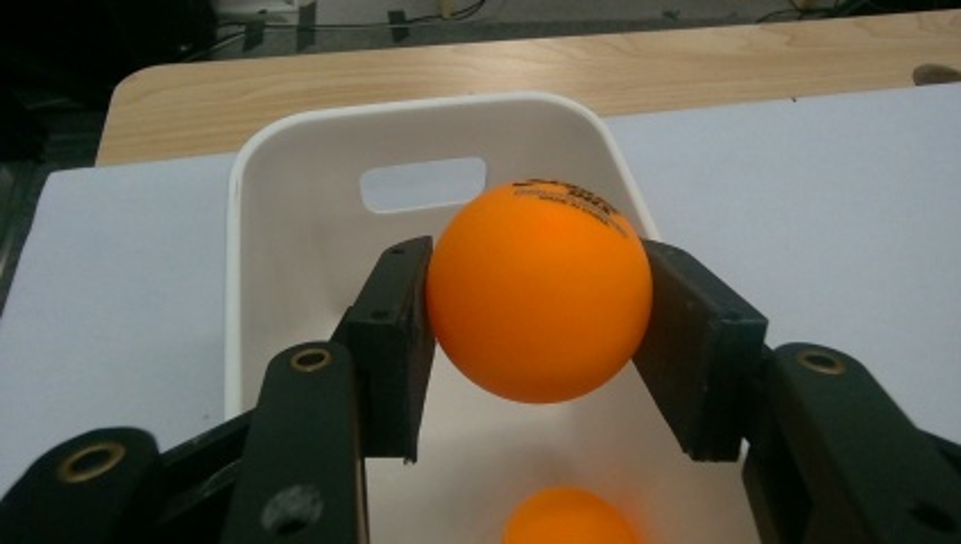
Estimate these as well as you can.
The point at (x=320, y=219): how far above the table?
63 mm.
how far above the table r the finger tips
98 mm.
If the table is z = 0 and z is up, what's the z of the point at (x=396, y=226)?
52 mm.
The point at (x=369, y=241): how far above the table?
46 mm.
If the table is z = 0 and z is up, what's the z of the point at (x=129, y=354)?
0 mm.
